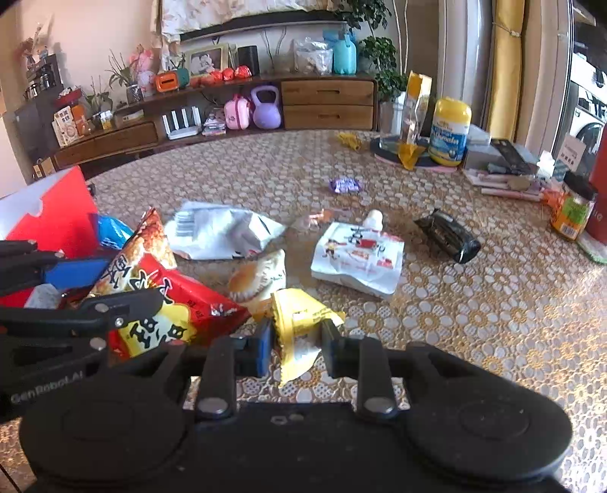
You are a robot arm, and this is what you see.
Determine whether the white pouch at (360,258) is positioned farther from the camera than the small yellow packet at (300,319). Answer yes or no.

Yes

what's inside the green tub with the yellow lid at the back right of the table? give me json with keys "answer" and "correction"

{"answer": null, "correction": "the tub with the yellow lid is white with a blue label, not green, and its contents can't be seen"}

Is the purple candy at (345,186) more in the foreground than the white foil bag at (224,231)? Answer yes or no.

No

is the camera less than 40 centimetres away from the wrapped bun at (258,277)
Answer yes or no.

Yes

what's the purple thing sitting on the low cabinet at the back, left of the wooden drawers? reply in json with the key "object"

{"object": "kettlebell"}

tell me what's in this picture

a black gripper holds a small yellow packet over a table with a flower-patterned cover, with snack bags and wrappers scattered around and a wooden cabinet with plants and knick-knacks behind.

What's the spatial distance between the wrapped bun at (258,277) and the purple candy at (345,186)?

Approximately 19.8 centimetres

